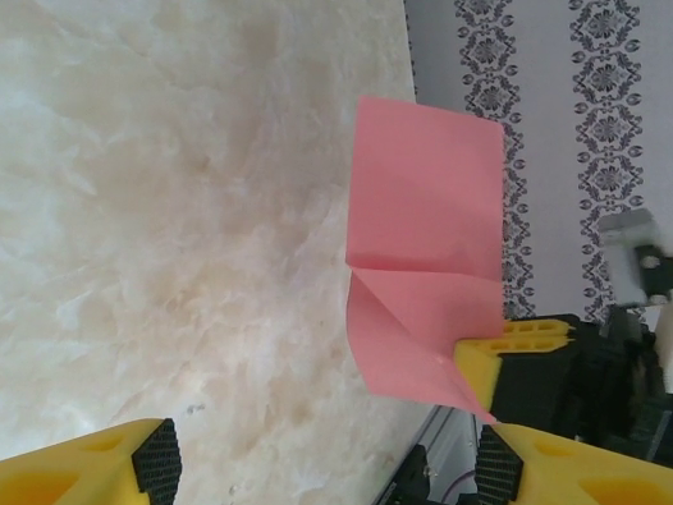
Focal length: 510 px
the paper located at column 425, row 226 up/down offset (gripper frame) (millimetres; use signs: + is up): -34
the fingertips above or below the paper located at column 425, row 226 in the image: below
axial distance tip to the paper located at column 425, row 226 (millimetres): 193
